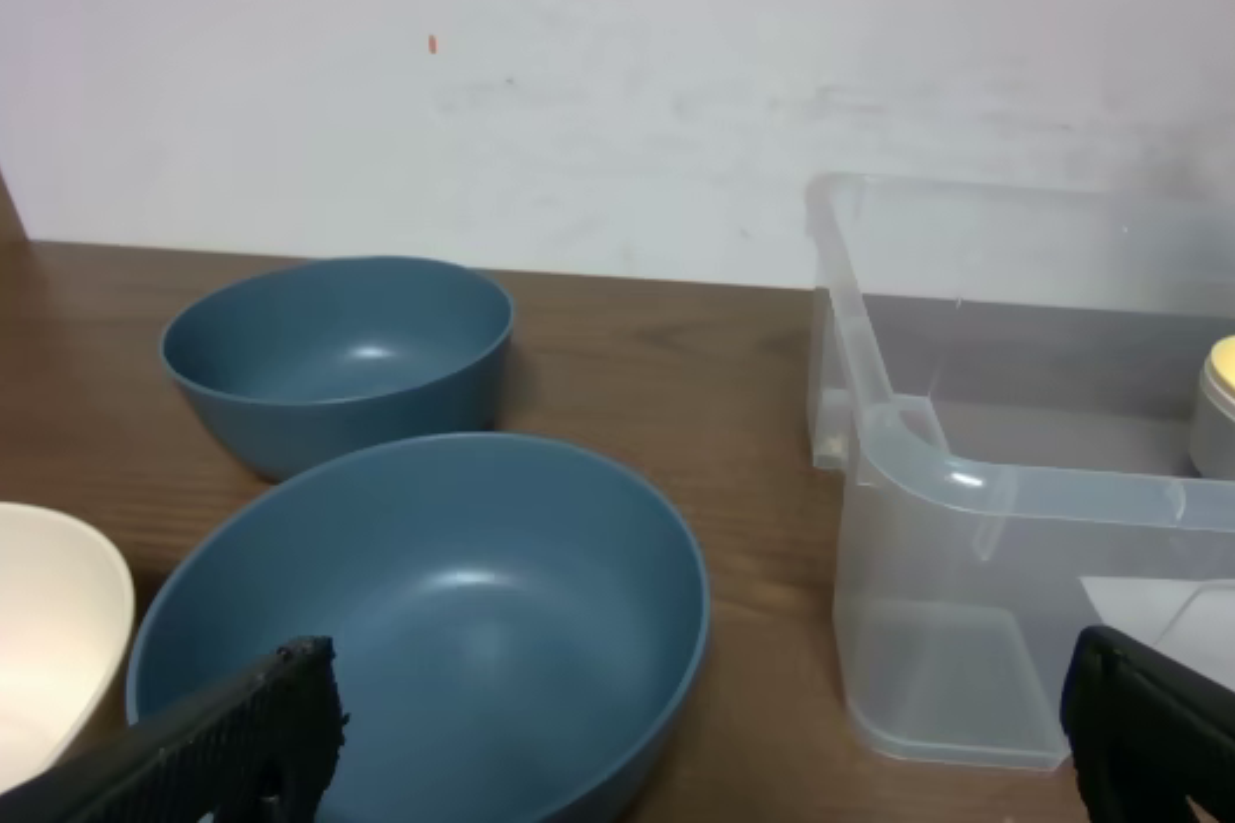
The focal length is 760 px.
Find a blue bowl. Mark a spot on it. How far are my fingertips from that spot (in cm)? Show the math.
Where the fingertips would meet: pixel (680, 672), depth ≈ 9.5 cm
Blue bowl: pixel (336, 357), depth ≈ 46.1 cm
Forward = object depth − fingertip depth = 46.1 − 9.5 = 36.6 cm
Right of the fingertips ≈ -21.3 cm
Down from the fingertips ≈ -6.1 cm
Straight-line distance = √(forward² + right² + down²) = √(36.6² + (-21.3)² + (-6.1)²) = 42.8 cm
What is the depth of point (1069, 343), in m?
0.440
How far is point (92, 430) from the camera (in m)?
0.404
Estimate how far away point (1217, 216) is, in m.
0.398
